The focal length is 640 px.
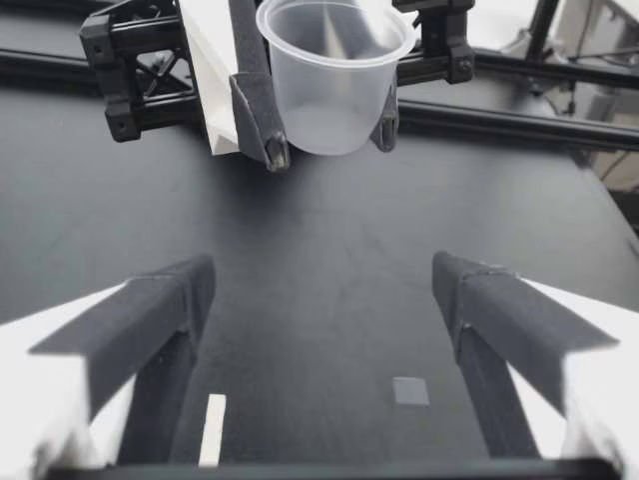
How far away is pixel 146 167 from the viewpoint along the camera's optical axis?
1.596 feet

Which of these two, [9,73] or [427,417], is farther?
[9,73]

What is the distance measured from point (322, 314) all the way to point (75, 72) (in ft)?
1.184

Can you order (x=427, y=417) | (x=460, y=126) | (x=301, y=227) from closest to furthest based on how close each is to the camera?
(x=427, y=417) < (x=301, y=227) < (x=460, y=126)

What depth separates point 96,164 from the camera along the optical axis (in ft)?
1.572

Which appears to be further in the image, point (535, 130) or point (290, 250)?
point (535, 130)

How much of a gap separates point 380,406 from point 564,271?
194 millimetres

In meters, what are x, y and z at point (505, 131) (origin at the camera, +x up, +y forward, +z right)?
(0.103, 0.625, 0.163)

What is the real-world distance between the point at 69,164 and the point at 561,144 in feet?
1.464

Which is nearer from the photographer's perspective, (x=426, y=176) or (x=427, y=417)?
(x=427, y=417)

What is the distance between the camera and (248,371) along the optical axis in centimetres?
34.5

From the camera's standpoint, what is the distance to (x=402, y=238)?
461mm

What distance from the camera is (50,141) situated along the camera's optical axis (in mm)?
495

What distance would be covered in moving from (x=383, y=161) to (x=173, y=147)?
0.573 feet

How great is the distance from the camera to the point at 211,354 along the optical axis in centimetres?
35.0

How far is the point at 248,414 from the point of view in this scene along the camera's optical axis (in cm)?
32.4

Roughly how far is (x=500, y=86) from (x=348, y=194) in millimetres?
307

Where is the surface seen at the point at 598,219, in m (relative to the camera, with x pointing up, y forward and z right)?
(0.014, 0.521, 0.212)

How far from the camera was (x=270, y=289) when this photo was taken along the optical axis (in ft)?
1.305

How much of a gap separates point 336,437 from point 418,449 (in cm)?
4.2

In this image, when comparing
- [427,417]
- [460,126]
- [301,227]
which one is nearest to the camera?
[427,417]

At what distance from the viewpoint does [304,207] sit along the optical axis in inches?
18.63

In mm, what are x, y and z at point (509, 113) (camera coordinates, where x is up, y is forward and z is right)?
(122, 632, 169)
